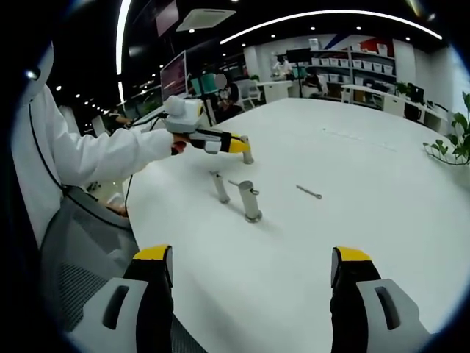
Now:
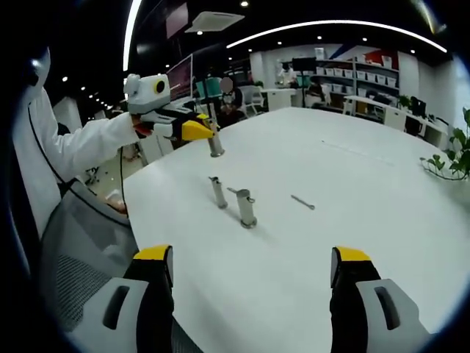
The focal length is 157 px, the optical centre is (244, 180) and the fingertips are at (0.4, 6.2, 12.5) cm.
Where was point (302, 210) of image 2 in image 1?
[308, 200]
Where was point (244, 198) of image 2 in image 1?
[247, 191]
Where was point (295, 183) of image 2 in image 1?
[299, 173]
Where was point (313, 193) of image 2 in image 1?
[319, 182]
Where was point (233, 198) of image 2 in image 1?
[235, 191]
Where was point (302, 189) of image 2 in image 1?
[307, 178]
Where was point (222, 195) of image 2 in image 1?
[223, 189]
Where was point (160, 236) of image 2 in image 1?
[162, 236]
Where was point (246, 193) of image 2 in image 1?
[249, 185]
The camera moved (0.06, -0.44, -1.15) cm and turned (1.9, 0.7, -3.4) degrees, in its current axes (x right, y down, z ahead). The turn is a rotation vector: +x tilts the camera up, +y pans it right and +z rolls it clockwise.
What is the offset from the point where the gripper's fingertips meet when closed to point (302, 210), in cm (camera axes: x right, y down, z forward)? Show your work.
Same point in image 1: (308, 200)
Lens distortion: small
With the camera's turn undone = (308, 200) rotated by (-1.9, -0.7, 3.4) degrees = (305, 209)
Shift in x = 305 - 302 = 3 px, too small to triangulate
Estimated depth ≈ 25.5 cm
Right of the camera ≈ 10.0 cm
Down from the camera ≈ 5.2 cm
Offset = (right, down, depth) - fingertips = (10.0, 5.2, 25.5) - (0.4, 6.2, 12.5) = (9.6, -1.0, 13.0) cm
Between the fingers? no
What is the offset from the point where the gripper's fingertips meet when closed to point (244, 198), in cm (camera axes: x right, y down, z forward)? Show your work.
Same point in image 1: (247, 191)
Lens distortion: small
With the camera's turn undone = (247, 191) rotated by (-1.9, -0.7, 3.4) degrees = (244, 196)
Shift in y = 196 - 198 = -2 px, too small to triangulate
Estimated depth ≈ 21.0 cm
Right of the camera = (x - centre x) · depth / focal length = (244 - 244) · 21.0 / 157 = 0.0 cm
Down from the camera = (y - centre y) · depth / focal length = (198 - 180) · 21.0 / 157 = 2.4 cm
Offset = (right, down, depth) - fingertips = (0.0, 2.4, 21.0) - (0.4, 6.2, 12.5) = (-0.4, -3.8, 8.5) cm
Between the fingers? no
